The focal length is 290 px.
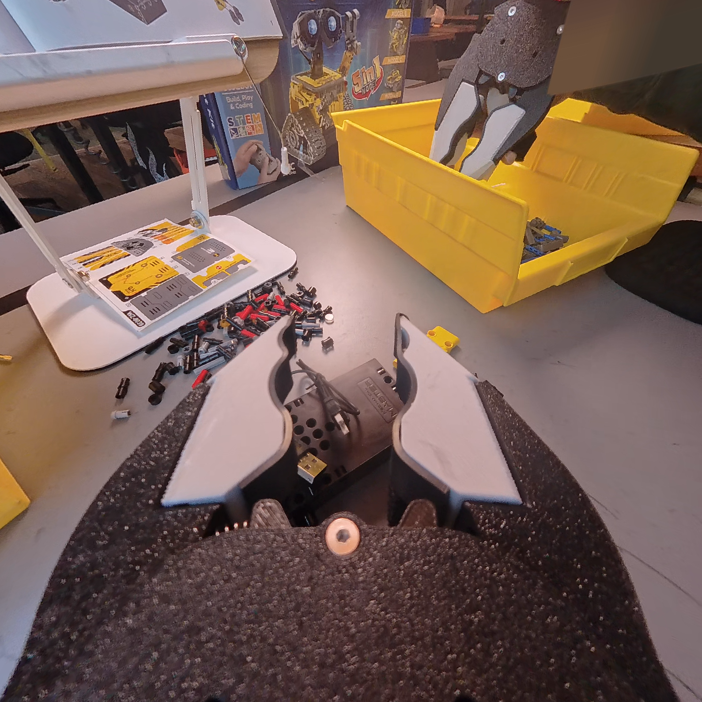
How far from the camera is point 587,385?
21.8cm

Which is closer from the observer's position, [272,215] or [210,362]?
[210,362]

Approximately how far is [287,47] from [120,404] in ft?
1.51

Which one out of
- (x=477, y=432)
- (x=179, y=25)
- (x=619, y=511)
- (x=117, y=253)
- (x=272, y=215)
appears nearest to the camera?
(x=477, y=432)

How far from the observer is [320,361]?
0.23 m

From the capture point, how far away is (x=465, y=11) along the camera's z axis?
12.608ft

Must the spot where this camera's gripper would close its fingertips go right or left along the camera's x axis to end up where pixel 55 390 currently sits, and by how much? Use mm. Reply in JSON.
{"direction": "left", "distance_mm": 217}

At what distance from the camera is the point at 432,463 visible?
7.0 centimetres

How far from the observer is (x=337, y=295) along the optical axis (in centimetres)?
28.7

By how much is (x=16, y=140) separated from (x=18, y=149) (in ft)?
0.13

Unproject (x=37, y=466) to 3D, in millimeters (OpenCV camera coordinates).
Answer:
(-192, 70, 180)

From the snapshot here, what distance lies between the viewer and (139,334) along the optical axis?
0.816 ft

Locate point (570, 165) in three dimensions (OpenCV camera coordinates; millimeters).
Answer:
(244, -206, 328)

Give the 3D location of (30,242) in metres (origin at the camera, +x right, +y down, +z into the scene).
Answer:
(-0.384, -0.130, 0.353)

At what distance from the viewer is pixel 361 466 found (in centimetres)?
16.0

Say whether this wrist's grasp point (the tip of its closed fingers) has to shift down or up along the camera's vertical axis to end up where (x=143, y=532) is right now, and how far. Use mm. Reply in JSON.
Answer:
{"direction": "down", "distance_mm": 49}

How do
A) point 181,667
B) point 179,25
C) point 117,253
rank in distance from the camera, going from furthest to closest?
point 117,253, point 179,25, point 181,667

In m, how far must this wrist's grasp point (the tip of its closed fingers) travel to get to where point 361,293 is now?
0.14

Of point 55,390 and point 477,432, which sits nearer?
point 477,432

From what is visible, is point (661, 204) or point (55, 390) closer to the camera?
point (55, 390)

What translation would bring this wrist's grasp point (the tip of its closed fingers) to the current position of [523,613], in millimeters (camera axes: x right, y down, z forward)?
(26, 53, -109)

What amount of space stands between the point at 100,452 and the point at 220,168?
0.45 m

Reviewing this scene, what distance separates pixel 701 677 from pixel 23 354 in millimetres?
448

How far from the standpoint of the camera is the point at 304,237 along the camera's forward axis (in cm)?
36.1

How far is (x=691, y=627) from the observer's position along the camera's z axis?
13.3 centimetres

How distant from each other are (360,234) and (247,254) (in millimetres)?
137

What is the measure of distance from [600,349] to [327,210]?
1.147 ft
